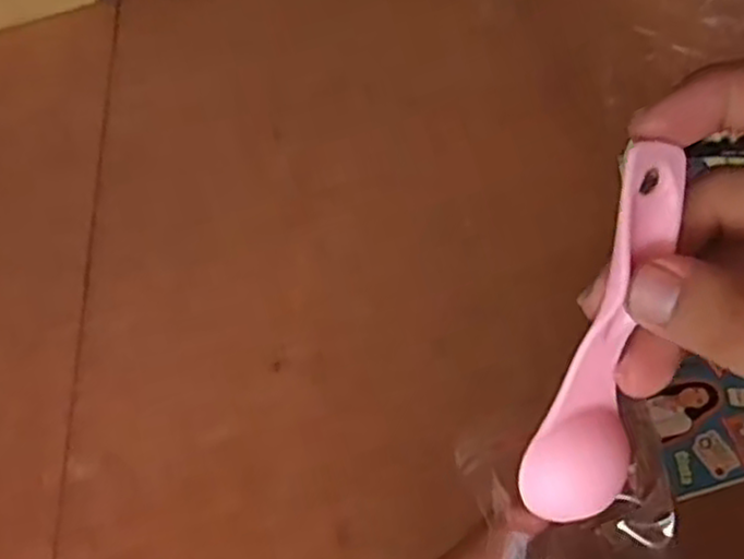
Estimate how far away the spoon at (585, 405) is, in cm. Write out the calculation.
Edges: (680, 147), (551, 521)
Physical size across the view ≈ 10.9 cm
Size in the image = √((680 − 551)² + (521 − 147)²) = 396 px
Focal length ≈ 820 px
Distance = focal length × physical size ÷ size in the image = 820 × 10.9 ÷ 396 = 22.6 cm
